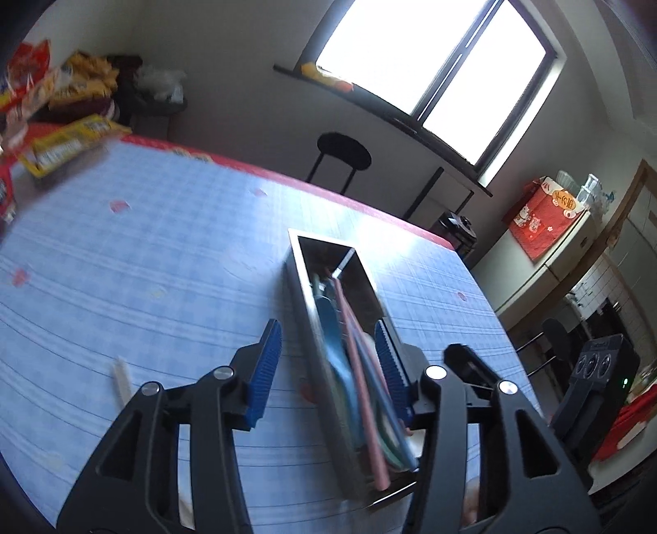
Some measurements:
Q: In this picture, how far from the camera is the surface at (480, 151) in meters? Round it. Just the number.
A: 1.41
Q: Would the surface at (478, 140) be farther from the viewpoint than the surface at (305, 60)? Write 1 for yes and 0 for no.
A: 1
Q: Need depth of the surface at (398, 73) from the camera. In meters, please. Round it. Just the number.
A: 1.02
